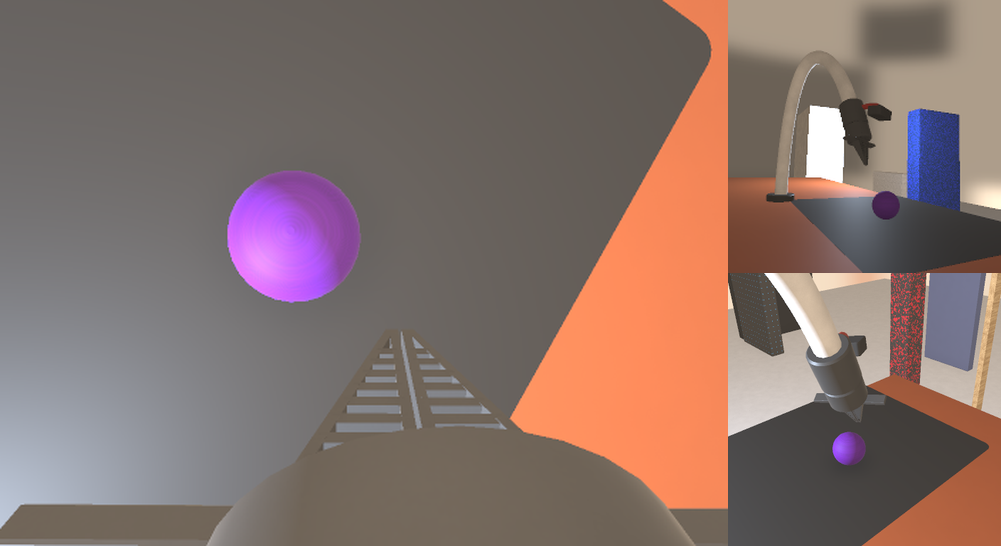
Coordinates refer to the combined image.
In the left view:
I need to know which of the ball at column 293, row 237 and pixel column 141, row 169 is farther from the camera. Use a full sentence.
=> Checking the ball at column 293, row 237 against pixel column 141, row 169, the farther from the camera turns out to be pixel column 141, row 169.
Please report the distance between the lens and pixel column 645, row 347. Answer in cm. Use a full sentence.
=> The range from the camera to pixel column 645, row 347 is 26 cm.
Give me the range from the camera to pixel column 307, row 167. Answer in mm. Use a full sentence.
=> From the lens, pixel column 307, row 167 is about 239 mm away.
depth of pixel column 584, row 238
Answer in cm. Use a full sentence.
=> The camera sees pixel column 584, row 238 at a depth of 26 cm.
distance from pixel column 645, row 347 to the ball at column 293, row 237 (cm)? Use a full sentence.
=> As the crow flies, pixel column 645, row 347 to the ball at column 293, row 237 is 24 cm.
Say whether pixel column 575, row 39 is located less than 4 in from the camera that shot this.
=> No.
